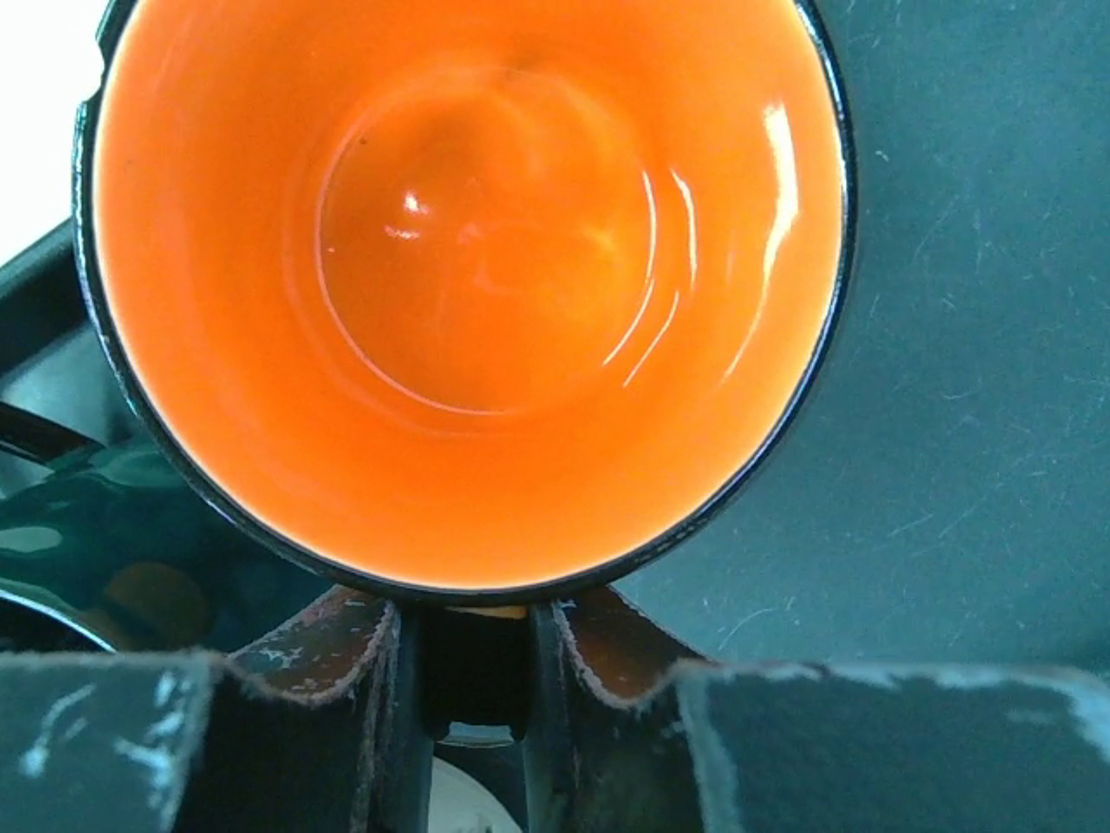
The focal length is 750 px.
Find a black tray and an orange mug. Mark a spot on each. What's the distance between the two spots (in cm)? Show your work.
Black tray: at (977, 519), depth ~ 18.5 cm
Orange mug: at (465, 221), depth ~ 12.9 cm
Offset across the image ~ 13.8 cm
Depth offset = 18.5 - 12.9 = 5.6 cm
Straight-line distance = sqrt(offset across the image**2 + depth offset**2) = sqrt(13.8**2 + 5.6**2) = 14.9 cm
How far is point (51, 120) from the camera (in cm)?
18.0
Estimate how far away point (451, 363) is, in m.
0.13
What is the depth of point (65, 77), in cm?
17.6
